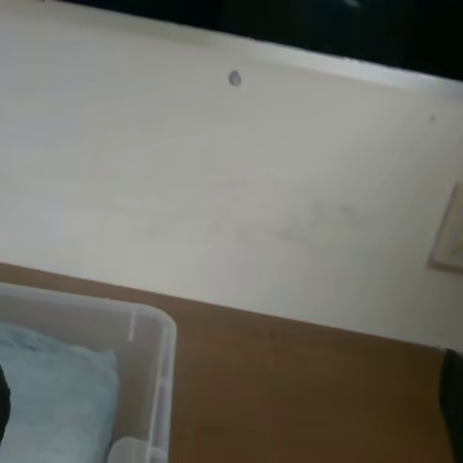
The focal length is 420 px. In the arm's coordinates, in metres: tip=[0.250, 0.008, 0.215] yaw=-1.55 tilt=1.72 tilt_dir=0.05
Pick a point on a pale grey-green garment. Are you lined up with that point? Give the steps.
Pale grey-green garment: at (49, 391)
Going straight down, the gripper lands: below the picture
Gap right in the picture ≈ -0.071 m
Gap up in the picture ≈ 0.130 m
Picture right, in the arm's axes = (cos(yaw), sin(yaw)) = (cos(-1.55), sin(-1.55)) = (0.021, -1.000)
Picture up, in the arm's axes = (-sin(yaw), cos(yaw)) = (1.000, 0.021)
Move = gap right * picture right + gap up * picture up = -0.071 * (0.021, -1.000) + 0.130 * (1.000, 0.021) = (0.129, 0.074) m
Goal = tip + move = (0.250, 0.008) + (0.129, 0.074) = (0.379, 0.082) m
Length of the move = sqrt(0.129^2 + 0.074^2) = 0.149 m
Lined up (within 0.02 m)? 0.149 >= 0.02, so no
